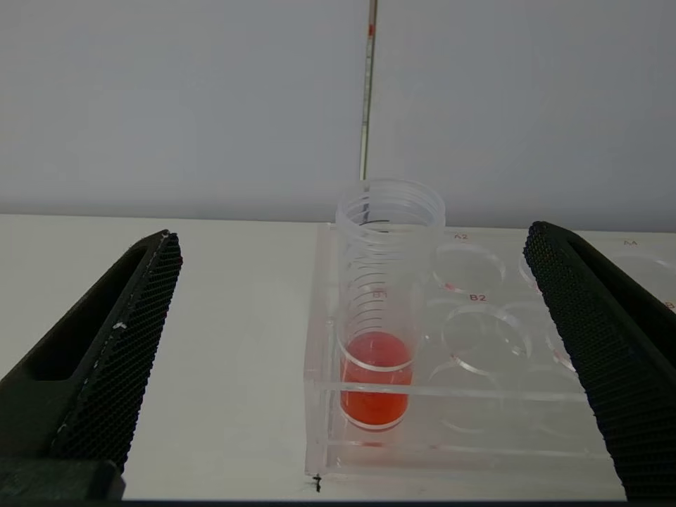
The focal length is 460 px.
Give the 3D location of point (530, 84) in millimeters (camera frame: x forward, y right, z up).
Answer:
(273, 112, 98)

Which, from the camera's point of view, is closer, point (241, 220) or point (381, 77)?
point (381, 77)

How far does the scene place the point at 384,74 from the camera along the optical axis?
26.9cm

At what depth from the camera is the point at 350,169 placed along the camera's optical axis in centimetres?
30.9

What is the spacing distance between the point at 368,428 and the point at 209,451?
0.072m

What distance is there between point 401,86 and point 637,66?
0.133 m

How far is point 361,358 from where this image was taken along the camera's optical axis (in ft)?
0.566

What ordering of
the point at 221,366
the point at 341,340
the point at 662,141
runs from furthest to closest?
the point at 662,141 > the point at 221,366 > the point at 341,340

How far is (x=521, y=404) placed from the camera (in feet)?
0.679

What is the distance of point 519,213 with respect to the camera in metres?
0.330

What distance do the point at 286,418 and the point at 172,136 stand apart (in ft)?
0.634

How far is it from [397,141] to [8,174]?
271mm

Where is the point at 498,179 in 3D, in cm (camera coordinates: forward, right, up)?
(31.3, 10.7, 4.9)

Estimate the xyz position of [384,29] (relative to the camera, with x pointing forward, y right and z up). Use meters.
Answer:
(0.253, 0.025, 0.123)

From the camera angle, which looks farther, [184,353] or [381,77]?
[381,77]

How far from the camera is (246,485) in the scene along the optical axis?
18.7 cm

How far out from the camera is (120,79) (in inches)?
10.62

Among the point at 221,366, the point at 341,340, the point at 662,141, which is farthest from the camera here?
the point at 662,141

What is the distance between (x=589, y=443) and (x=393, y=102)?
0.205 metres

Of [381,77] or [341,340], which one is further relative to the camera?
[381,77]

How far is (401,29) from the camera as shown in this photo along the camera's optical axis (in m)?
0.253

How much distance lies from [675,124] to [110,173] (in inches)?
14.41

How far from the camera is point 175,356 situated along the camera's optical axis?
0.769 feet
